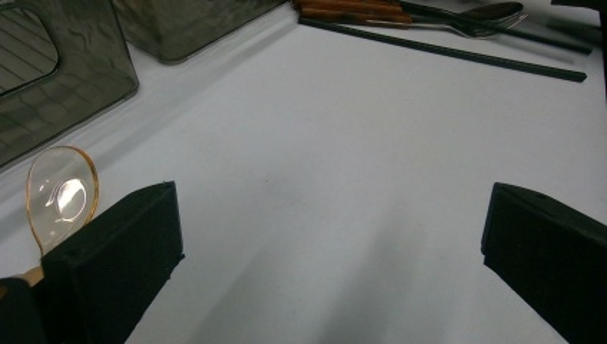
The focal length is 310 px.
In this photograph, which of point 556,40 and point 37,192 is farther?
point 556,40

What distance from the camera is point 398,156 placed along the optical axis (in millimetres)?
179

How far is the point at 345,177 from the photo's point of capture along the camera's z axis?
164 mm

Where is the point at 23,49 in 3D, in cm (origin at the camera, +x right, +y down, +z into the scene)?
(-17.1, -7.5, 18.9)

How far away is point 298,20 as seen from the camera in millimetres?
255

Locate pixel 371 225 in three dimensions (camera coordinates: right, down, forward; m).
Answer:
(0.032, 0.026, 0.149)

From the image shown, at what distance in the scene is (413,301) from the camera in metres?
0.13

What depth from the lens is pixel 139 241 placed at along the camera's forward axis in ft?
0.23

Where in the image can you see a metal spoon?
(494, 12)

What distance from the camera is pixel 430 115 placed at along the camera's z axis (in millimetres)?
205

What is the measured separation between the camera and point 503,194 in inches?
3.04

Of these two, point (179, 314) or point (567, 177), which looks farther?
point (567, 177)

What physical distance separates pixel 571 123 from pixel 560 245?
212 mm

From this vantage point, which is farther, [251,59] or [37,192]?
[251,59]

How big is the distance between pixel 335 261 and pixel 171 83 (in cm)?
14.5

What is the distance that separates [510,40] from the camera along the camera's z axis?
0.934 ft

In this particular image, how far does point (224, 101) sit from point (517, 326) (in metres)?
0.18
